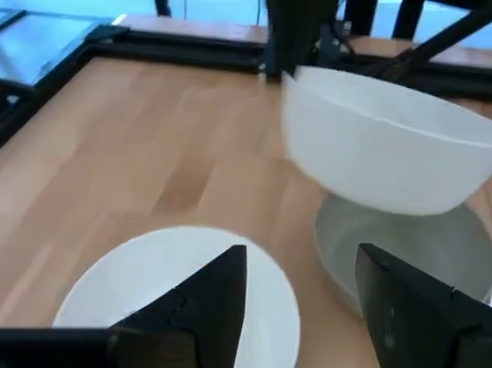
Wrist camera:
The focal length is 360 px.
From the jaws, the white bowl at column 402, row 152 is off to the right as seen in the photo.
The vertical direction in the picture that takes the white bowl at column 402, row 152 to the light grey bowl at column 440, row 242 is down.
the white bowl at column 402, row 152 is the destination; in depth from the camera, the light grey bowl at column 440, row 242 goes closer
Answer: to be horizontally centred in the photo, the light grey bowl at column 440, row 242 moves left.
